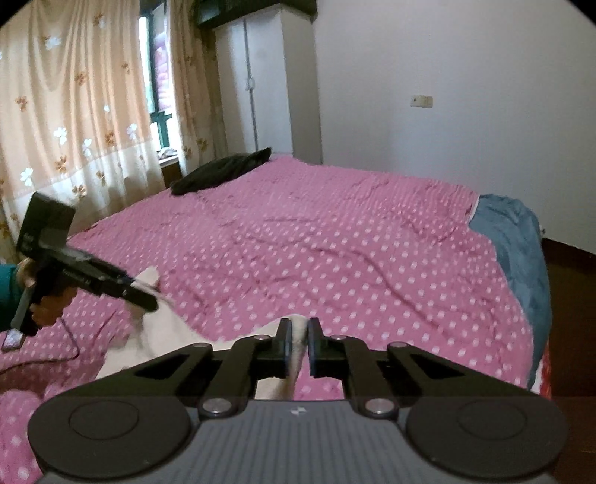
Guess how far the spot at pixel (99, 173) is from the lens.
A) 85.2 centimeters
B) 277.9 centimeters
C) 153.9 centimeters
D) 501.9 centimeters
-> C
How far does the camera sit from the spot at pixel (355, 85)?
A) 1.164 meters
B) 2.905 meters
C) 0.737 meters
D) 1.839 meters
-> D
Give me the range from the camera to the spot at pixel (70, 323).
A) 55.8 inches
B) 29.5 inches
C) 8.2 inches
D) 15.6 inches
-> D
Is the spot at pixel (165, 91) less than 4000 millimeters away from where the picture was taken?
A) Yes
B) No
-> A
